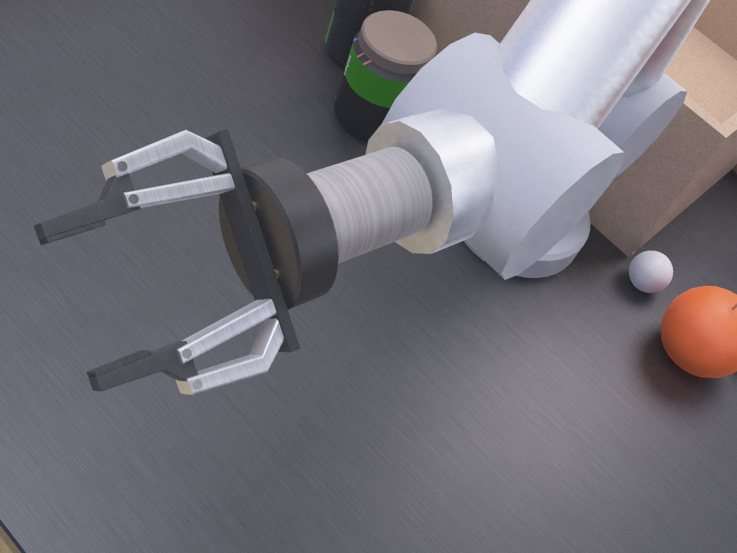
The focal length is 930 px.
Q: Tell me the distance between the jar @ [381, 68] and the ball @ [650, 271]. Answer in a sentence.
A: From the jar @ [381, 68] to the ball @ [650, 271] it is 30.9 cm.
Q: How far away from the viewer does the jar @ [381, 68] sit? Answer in a sentence.
A: In this image, the depth of the jar @ [381, 68] is roughly 83.0 cm.
Q: What's the distance from my viewpoint to pixel [708, 34]? Answer in a sentence.
A: Looking through the camera, pixel [708, 34] is about 115.3 cm away.
Q: Going by depth from the camera, is pixel [693, 67] the nearer one relative to pixel [137, 9]?
A: no
Q: Tell me the distance from the viewpoint to the ball @ [650, 271]. Answer in a sentence.
A: From the viewpoint of this photo, the ball @ [650, 271] is 85.1 cm away.
Q: How far from the camera would you say pixel [31, 40] is? Answer in a sentence.
A: In this image, the depth of pixel [31, 40] is roughly 86.2 cm.
